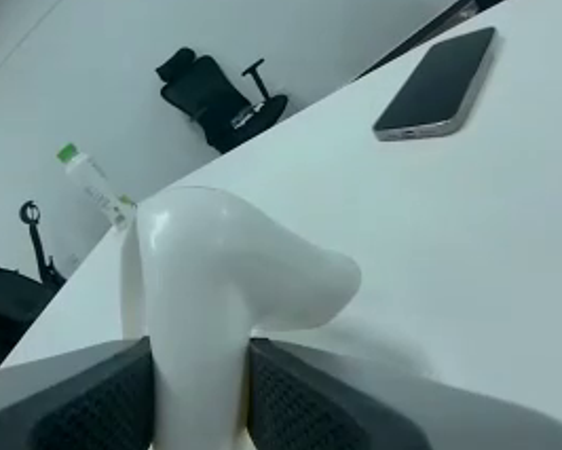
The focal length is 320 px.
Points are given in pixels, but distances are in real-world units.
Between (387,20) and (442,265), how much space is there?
10.181 feet

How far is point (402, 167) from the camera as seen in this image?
23.8 centimetres

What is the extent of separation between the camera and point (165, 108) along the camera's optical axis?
2.329 meters

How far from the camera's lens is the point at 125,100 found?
220.3 cm

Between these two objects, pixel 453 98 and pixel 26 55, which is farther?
pixel 26 55

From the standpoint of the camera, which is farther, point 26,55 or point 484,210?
point 26,55

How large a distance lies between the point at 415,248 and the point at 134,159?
8.696 feet

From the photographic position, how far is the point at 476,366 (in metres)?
0.125

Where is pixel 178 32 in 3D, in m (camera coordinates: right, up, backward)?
(-0.750, 1.488, -2.098)

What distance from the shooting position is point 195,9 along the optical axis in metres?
2.055

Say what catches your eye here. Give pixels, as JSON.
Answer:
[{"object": "white soap dish", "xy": [229, 265]}]

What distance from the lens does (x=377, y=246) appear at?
7.99 inches

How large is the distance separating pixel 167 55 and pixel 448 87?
8.093ft

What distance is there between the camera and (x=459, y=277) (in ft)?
0.514

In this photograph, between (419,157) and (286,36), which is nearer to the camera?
(419,157)

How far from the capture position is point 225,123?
2.288 meters

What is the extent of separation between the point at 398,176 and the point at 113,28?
8.575ft

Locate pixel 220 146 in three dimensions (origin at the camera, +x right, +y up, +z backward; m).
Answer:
(-0.432, 0.571, -2.262)
